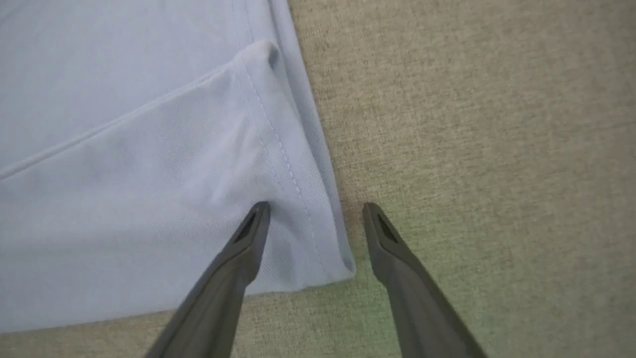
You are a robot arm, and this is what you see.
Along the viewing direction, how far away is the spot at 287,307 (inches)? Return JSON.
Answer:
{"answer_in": 4.1}
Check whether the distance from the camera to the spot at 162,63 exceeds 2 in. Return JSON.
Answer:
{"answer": true}
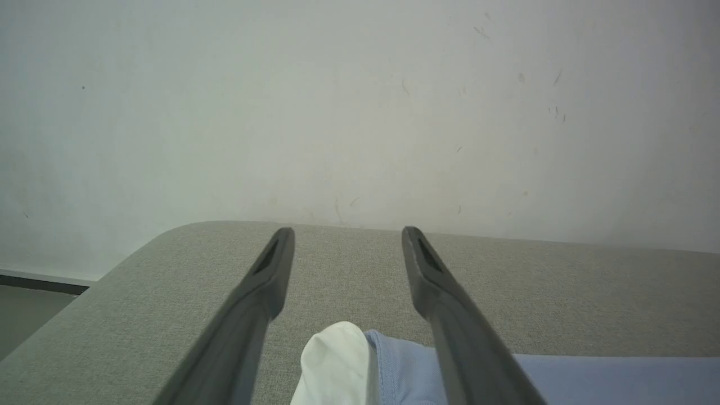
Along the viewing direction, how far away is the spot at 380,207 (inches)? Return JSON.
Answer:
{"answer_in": 23.0}
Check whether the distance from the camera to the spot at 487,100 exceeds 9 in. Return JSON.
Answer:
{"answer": true}
